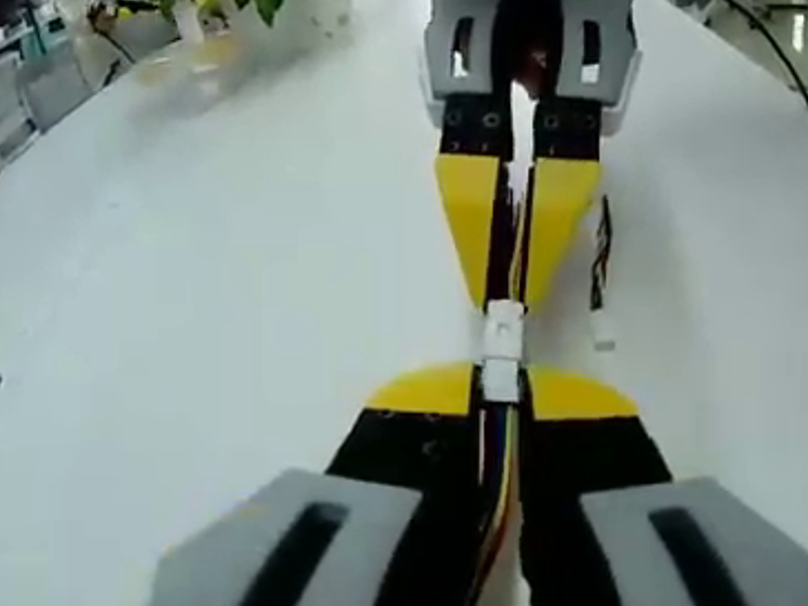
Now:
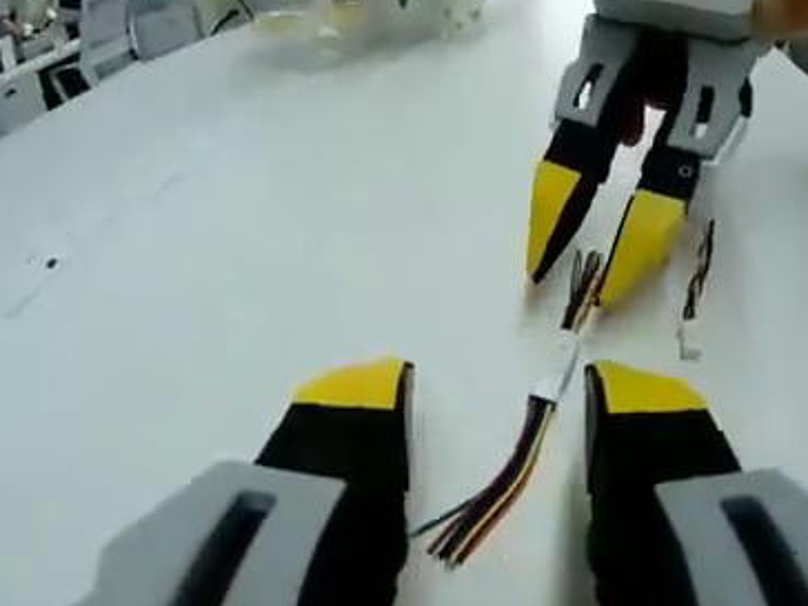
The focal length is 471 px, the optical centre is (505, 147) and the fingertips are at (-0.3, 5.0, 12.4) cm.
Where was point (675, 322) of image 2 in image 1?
[586, 314]
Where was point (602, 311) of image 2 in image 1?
[527, 307]
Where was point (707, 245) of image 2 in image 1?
[605, 223]
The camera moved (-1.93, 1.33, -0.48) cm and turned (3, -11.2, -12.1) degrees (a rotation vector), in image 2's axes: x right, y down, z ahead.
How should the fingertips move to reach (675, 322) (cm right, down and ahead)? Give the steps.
In image 1: (586, 314)
Lens distortion: too large to triangulate
Depth ≈ 18.1 cm
Right of the camera ≈ 7.3 cm
Down from the camera ≈ 7.5 cm
From the fingertips = (right, down, depth) - fingertips = (7.3, 7.5, 18.1) - (-0.3, 5.0, 12.4) = (7.6, 2.5, 5.7) cm
Is that point where the fingertips would close? no
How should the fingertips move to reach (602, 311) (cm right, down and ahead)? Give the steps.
In image 1: (527, 307)
Lens distortion: small
With the camera's turn undone = (527, 307) rotated by (-3, 11.2, 12.1) degrees = (583, 350)
Disparity in y = 350 - 311 = 39 px
Pixels from centre = 350 - 147 = 203 px
Depth = (focal length * move down - pixels from centre * move ahead) / disparity = (471 * 1.33 - 203 * (-0.48)) / 39 = (626.43 - (-97.44)) / 39 = 723.87 / 39 = 18.6 cm
Right of the camera ≈ 4.1 cm
Down from the camera ≈ 6.8 cm
From the fingertips = (right, down, depth) - fingertips = (4.1, 6.8, 18.6) - (-0.3, 5.0, 12.4) = (4.4, 1.8, 6.2) cm
Is that point where the fingertips would close? no
